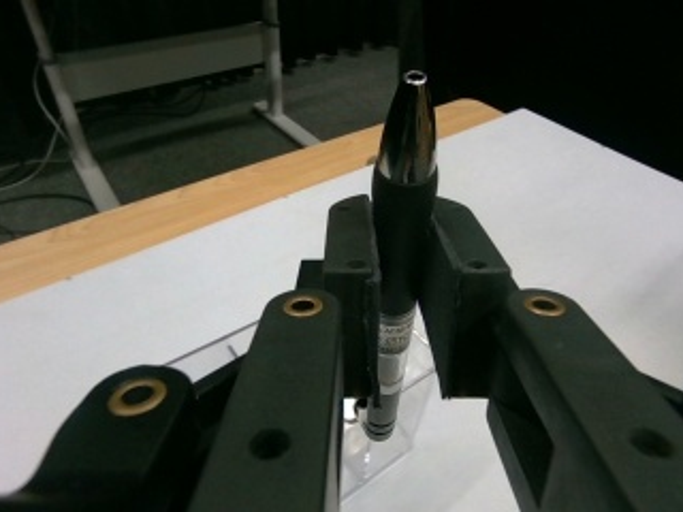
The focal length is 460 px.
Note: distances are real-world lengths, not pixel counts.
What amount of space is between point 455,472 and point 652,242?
0.319 metres

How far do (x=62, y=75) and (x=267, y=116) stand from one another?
0.762 metres

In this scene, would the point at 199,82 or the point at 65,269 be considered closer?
the point at 65,269

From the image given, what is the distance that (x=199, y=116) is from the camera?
2.033m

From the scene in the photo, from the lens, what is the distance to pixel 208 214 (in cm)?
47.6

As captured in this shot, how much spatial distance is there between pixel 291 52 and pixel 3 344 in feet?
7.692

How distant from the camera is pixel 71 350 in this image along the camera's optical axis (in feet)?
1.076

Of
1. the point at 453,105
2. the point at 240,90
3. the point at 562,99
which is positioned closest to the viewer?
the point at 453,105

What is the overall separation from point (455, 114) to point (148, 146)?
1499 mm

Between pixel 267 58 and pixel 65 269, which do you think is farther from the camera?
pixel 267 58

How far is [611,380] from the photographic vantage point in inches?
2.30

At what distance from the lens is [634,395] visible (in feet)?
0.183

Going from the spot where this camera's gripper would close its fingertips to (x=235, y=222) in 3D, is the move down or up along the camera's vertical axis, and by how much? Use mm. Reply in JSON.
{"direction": "up", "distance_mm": 26}

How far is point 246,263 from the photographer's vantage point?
399 millimetres

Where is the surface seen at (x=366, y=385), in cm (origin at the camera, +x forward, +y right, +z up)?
(8.8, 0.5, -2.5)

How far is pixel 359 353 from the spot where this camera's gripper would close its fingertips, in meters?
0.032

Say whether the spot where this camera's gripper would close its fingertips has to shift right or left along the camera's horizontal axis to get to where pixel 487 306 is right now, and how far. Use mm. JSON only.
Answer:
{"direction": "right", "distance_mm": 17}

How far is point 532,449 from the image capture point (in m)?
0.072

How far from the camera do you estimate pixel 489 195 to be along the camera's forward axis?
0.487m

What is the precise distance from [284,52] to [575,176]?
215.9 cm

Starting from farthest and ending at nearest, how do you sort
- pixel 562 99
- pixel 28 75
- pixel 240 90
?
pixel 240 90 > pixel 28 75 > pixel 562 99

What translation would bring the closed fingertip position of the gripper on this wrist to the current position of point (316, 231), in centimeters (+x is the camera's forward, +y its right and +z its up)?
(32.6, -3.2, 1.8)

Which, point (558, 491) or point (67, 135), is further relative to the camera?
point (67, 135)

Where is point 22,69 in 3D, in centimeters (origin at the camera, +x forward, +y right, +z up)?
(147.7, -99.1, 58.2)

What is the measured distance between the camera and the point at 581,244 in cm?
43.1

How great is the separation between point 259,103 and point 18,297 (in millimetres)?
1862

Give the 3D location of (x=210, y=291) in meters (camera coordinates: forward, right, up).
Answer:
(0.374, -0.104, -0.028)
